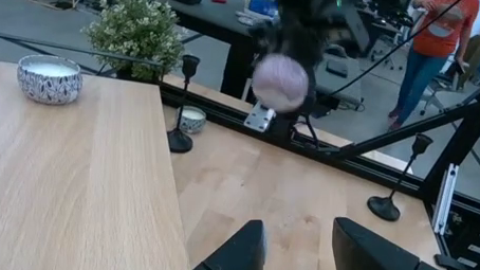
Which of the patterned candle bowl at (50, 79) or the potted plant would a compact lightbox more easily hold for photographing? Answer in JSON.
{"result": "the patterned candle bowl"}
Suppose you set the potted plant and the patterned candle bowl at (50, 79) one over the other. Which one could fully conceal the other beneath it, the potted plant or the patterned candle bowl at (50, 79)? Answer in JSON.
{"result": "the potted plant"}
